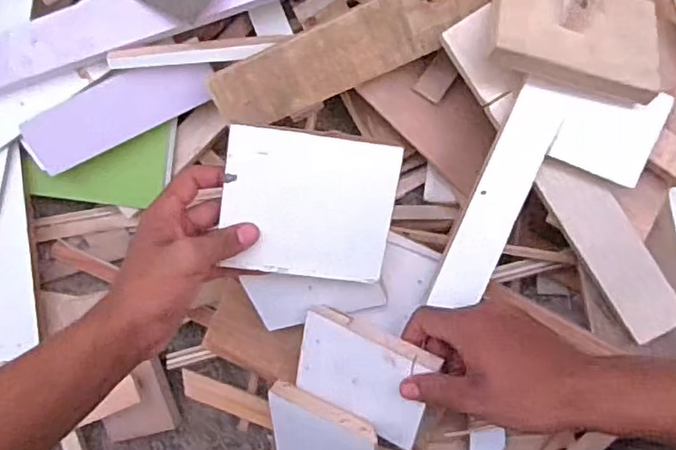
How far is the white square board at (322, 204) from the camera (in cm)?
43.2
